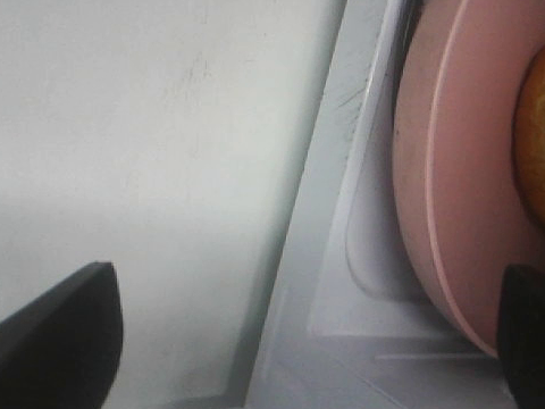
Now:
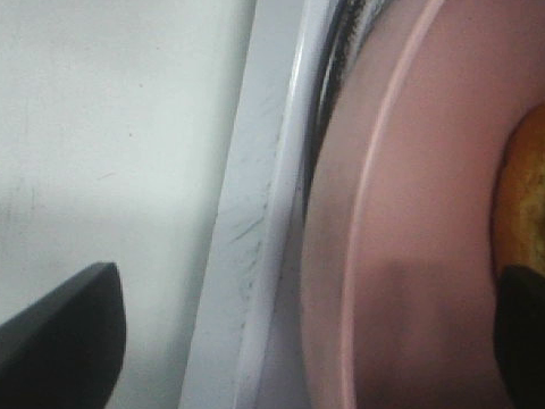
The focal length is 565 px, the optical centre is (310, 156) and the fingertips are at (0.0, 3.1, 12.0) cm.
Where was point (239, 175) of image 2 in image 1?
[343, 64]
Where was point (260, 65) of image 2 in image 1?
out of view
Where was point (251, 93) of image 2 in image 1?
[355, 6]
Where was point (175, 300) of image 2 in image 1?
[289, 146]
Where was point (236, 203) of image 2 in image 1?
[341, 82]
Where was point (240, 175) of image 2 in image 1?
[344, 64]
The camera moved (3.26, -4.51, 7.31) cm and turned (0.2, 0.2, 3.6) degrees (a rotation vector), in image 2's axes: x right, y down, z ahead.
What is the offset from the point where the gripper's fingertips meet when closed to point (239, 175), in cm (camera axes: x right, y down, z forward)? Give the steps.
Same point in image 1: (343, 64)
Lens distortion: small
With the camera's turn undone = (343, 64) rotated by (-0.2, -0.2, -3.6) degrees = (335, 64)
Parallax in y = 64 - 175 = -111 px
Pixels from centre = 64 - 156 = -92 px
Depth = (focal length × move down - pixels from centre × move ahead) / parallax = (565 × (-4.51) - (-92) × 7.31) / (-111) = (-2548.15 - (-672.52)) / (-111) = -1875.63 / (-111) = 16.9 cm
Right of the camera = (x - centre x) × depth / focal length = (239 - 310) × 16.9 / 565 = -2.1 cm
Down from the camera = (y - centre y) × depth / focal length = (175 - 156) × 16.9 / 565 = 0.6 cm
Offset = (right, down, depth) - fingertips = (-2.1, 0.6, 16.9) - (0.0, 3.1, 12.0) = (-2.1, -2.5, 4.9) cm
Between the fingers? no
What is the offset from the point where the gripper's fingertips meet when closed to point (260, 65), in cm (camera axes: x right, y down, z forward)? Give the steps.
Same point in image 1: out of view, so can't triangulate
Estimated depth ≈ 16.8 cm
Right of the camera = (x - centre x) × depth / focal length = (260 - 310) × 16.8 / 565 = -1.5 cm
Down from the camera = (y - centre y) × depth / focal length = (65 - 156) × 16.8 / 565 = -2.7 cm
Offset = (right, down, depth) - fingertips = (-1.5, -2.7, 16.8) - (0.0, 3.1, 12.0) = (-1.5, -5.8, 4.8) cm
Between the fingers? no
